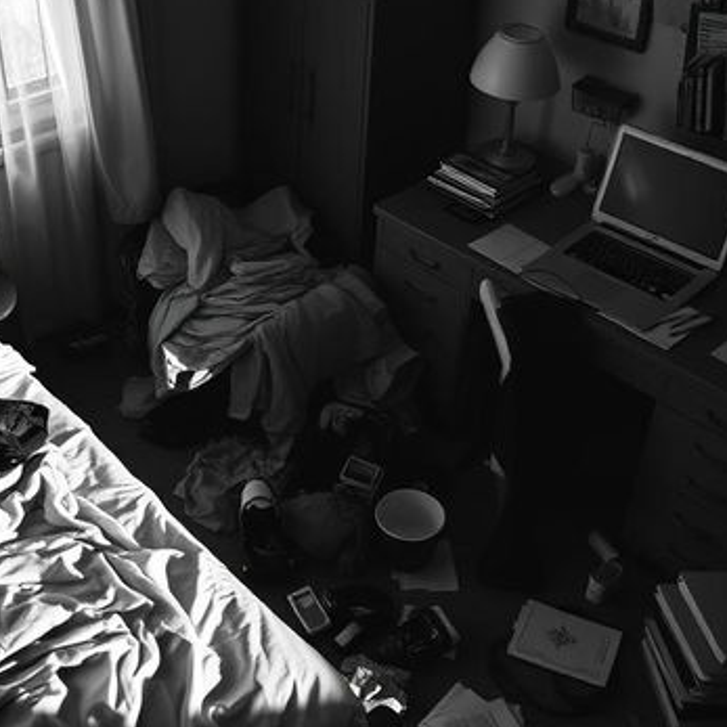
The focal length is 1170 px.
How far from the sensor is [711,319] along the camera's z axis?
317cm

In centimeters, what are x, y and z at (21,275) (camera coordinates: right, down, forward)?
(-115, -30, 385)

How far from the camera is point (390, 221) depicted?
3600 millimetres

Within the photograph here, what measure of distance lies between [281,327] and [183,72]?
3.60 ft

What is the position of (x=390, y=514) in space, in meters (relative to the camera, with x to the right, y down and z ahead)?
(0.07, 0.42, 3.32)

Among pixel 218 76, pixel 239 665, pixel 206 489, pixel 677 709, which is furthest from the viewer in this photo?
pixel 218 76

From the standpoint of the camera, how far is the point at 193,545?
261 cm

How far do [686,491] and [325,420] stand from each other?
1.03 m

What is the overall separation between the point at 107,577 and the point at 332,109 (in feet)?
6.30

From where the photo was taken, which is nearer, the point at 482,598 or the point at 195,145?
the point at 482,598

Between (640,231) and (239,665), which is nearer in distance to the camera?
(239,665)

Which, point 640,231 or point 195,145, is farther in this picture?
point 195,145

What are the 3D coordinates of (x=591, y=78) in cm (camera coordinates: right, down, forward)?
(70, -88, 367)

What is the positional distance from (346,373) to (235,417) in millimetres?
385

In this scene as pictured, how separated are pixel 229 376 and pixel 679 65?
1.59m

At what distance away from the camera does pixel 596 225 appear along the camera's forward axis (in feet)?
11.5

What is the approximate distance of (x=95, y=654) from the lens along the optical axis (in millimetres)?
2259

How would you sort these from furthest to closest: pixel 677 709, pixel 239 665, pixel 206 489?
pixel 206 489 > pixel 677 709 > pixel 239 665

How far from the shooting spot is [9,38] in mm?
3370

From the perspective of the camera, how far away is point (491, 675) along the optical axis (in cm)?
308

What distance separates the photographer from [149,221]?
389 cm

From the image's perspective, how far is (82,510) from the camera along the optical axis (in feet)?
8.69

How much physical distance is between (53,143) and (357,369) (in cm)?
121
